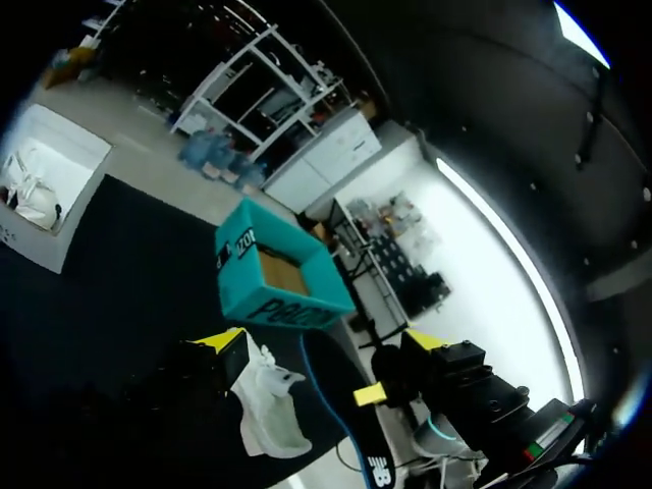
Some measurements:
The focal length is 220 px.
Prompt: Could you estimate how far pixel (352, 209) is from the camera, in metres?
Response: About 3.819 m.

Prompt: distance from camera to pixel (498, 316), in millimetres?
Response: Around 2113 mm.

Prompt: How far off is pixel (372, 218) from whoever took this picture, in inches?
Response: 141.1 in or so.

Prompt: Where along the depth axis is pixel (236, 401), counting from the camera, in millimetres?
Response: Estimated at 322 mm.

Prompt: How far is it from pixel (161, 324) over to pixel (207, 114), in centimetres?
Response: My estimate is 297.9 cm.

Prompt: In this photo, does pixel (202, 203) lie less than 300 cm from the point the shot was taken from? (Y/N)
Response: Y

